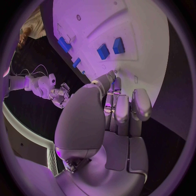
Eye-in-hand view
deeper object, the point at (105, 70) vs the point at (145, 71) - the point at (105, 70)
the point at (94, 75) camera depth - 26 cm
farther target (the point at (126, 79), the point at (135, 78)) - the point at (126, 79)
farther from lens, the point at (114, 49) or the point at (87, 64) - the point at (87, 64)
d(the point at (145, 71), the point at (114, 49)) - 7 cm
